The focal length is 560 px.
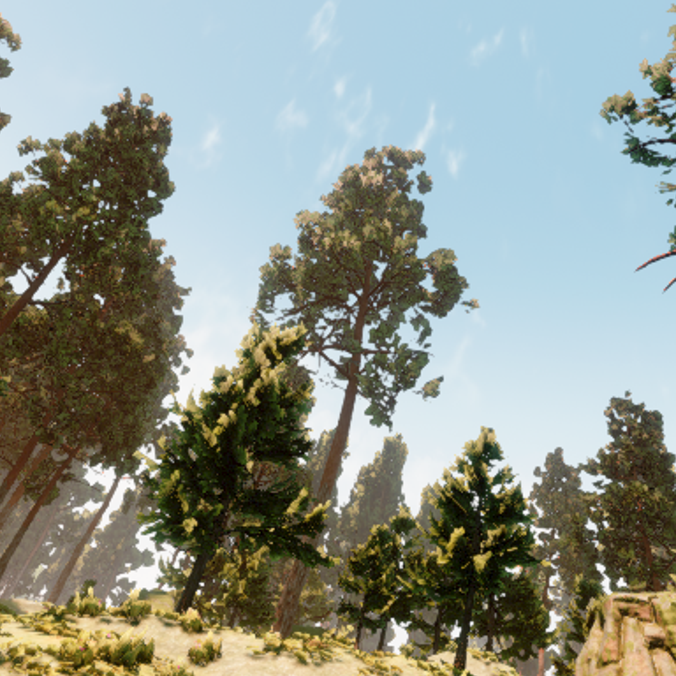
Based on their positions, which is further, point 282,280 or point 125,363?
point 282,280

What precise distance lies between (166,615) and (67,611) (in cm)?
202

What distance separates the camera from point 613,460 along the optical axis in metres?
48.8

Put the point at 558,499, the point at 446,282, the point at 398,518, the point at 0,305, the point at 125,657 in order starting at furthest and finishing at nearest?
the point at 558,499 → the point at 446,282 → the point at 0,305 → the point at 398,518 → the point at 125,657

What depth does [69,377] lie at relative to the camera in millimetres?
36911

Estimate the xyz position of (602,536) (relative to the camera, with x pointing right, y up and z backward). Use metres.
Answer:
(20.60, -15.03, -45.03)

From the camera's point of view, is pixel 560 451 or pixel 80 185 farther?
pixel 560 451

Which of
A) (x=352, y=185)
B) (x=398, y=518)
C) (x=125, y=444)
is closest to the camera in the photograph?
(x=398, y=518)

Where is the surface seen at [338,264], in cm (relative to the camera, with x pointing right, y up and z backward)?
(15, 801, -5893)

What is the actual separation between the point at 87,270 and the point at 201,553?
27.3 meters

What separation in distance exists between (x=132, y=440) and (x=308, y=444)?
29.7 meters

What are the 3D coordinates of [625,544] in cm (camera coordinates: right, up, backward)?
(2239, -1572, -4509)

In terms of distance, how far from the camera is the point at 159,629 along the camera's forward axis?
41.3 feet

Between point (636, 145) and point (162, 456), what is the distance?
17.4m

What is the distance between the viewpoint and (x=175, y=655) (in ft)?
39.1

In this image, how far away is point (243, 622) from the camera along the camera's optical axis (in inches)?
1486

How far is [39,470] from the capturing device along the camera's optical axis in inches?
1727

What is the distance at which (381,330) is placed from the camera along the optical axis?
175ft

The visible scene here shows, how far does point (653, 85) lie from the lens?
54.6ft

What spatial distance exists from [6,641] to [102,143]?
34.8m

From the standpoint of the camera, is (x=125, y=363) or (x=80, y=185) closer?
(x=80, y=185)

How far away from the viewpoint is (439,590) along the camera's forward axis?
602 inches

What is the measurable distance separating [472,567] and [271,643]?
16.6 ft
